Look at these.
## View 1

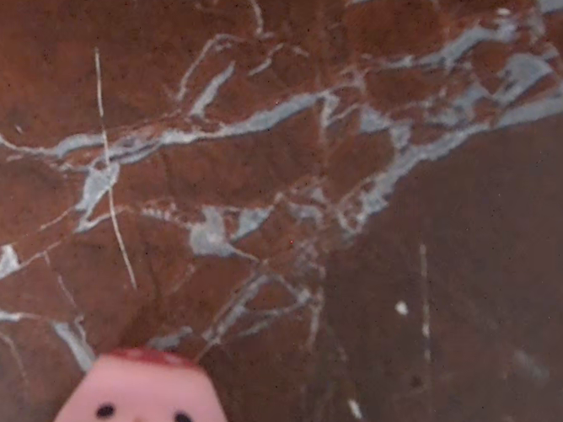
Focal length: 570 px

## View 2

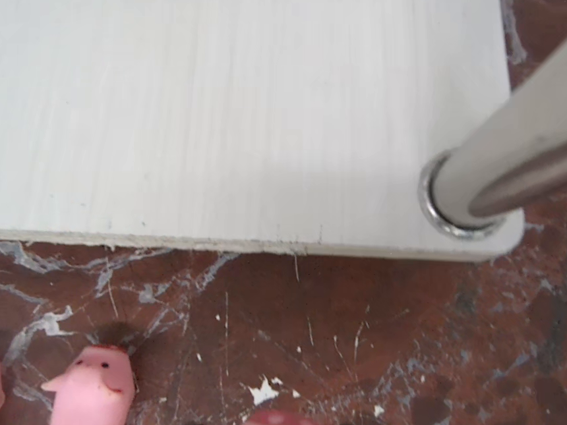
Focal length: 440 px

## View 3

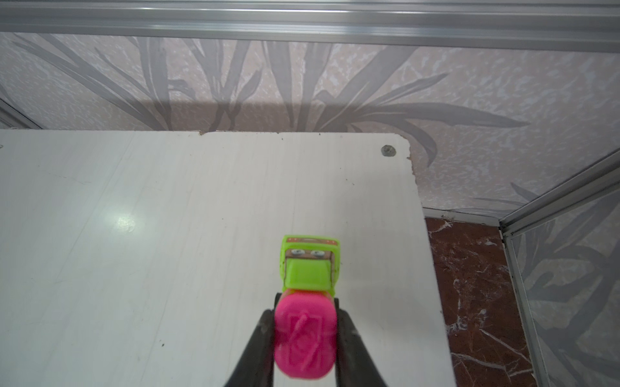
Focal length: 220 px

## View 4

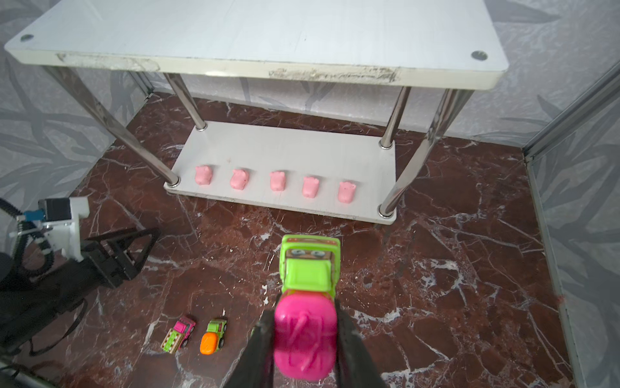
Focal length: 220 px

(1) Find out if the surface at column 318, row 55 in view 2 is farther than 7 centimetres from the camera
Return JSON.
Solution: {"result": true}
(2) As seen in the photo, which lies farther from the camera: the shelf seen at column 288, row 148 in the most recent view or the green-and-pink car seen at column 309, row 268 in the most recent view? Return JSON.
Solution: {"result": "shelf"}
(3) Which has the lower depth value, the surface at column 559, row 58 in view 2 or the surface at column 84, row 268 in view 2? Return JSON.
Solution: {"result": "surface at column 559, row 58 in view 2"}
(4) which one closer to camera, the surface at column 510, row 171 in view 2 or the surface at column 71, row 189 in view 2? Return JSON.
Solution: {"result": "surface at column 510, row 171 in view 2"}
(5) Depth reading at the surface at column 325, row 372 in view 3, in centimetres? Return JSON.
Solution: {"result_cm": 7.9}
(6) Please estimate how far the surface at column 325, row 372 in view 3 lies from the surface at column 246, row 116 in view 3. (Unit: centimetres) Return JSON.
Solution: {"result_cm": 41.0}
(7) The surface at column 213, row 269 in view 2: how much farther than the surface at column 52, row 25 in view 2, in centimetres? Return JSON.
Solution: {"result_cm": 4.4}
